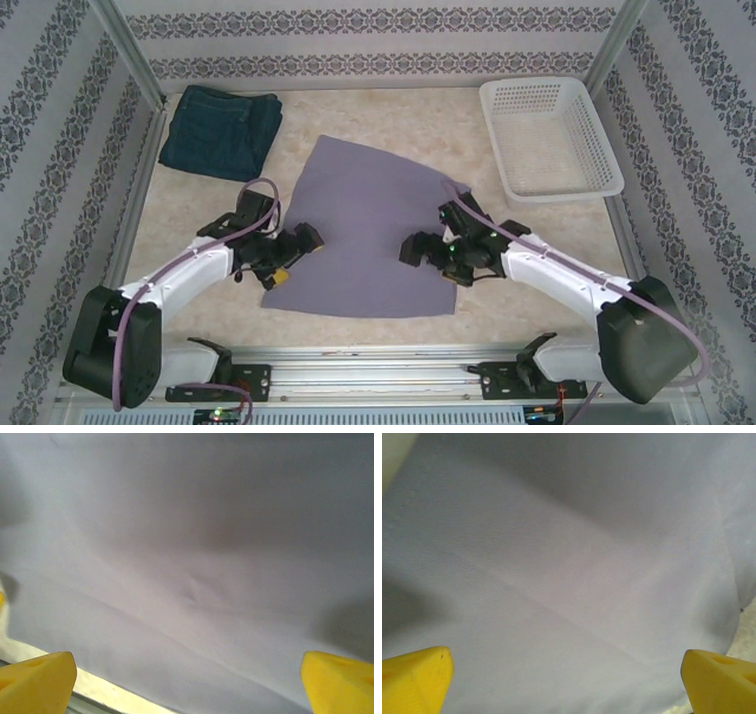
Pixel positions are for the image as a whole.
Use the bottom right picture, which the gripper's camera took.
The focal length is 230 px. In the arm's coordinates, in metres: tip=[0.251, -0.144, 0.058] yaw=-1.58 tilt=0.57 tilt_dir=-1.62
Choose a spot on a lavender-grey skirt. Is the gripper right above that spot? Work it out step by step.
Lavender-grey skirt: at (575, 562)
Spot straight below the gripper: (521, 604)
Gap right in the picture ~ 0.034 m
Gap up in the picture ~ 0.017 m
Picture right, in the arm's axes = (cos(yaw), sin(yaw)) = (cos(-1.58), sin(-1.58)) = (-0.009, -1.000)
Picture up, in the arm's axes = (-sin(yaw), cos(yaw)) = (1.000, -0.009)
Move = gap right * picture right + gap up * picture up = 0.034 * (-0.009, -1.000) + 0.017 * (1.000, -0.009) = (0.017, -0.034) m
Goal = tip + move = (0.251, -0.144) + (0.017, -0.034) = (0.268, -0.178) m
Length of the move = sqrt(0.017**2 + (-0.034)**2) = 0.038 m
Lined up (within 0.02 m)? 0.038 >= 0.02, so no
